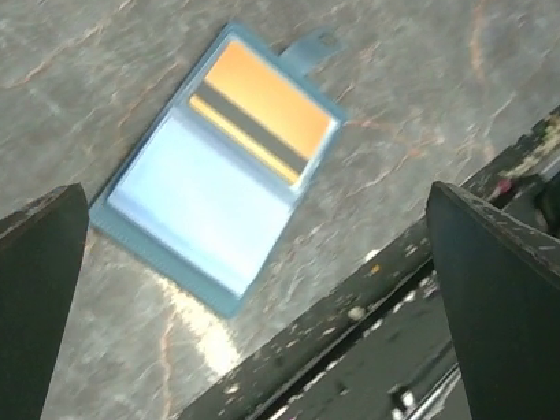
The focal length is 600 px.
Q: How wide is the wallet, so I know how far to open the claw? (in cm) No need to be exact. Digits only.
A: 10
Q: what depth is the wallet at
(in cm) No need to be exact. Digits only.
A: 34
